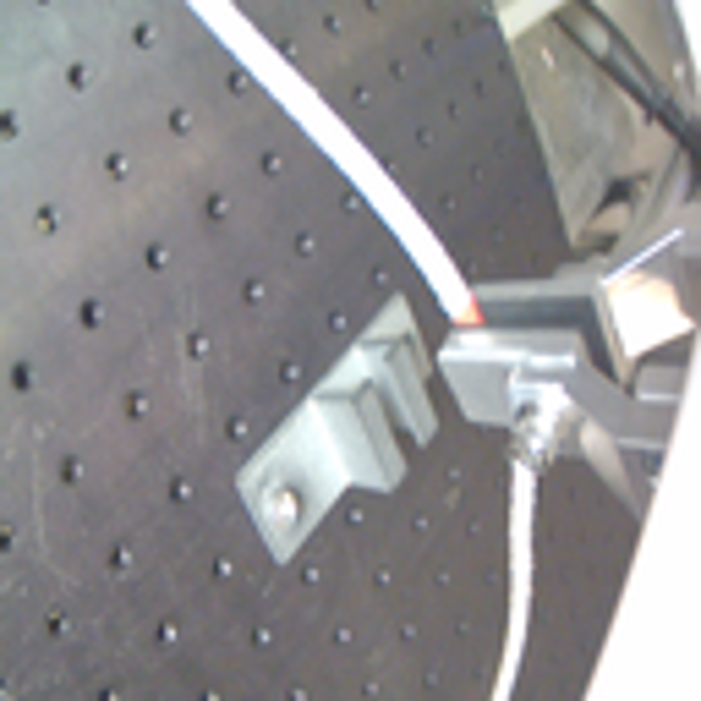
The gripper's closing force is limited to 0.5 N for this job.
So how far away from us is pixel (35, 583) in this picture in millimetres? Format: JSON
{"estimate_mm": 146}
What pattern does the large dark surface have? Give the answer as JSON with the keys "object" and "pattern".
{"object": "dark surface", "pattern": "regularly spaced small holes"}
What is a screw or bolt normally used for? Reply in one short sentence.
It is used to fasten parts together.
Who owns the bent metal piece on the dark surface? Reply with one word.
Unknown
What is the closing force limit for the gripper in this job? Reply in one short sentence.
The closing force limit is 0.5 N.
checking depth order, pixel (490, 544) or pixel (161, 638) nearer the camera? Format: JSON
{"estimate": "pixel (161, 638)"}
Let me know whether pixel (506, 227) is farther from the camera than 100mm. Format: JSON
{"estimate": true}
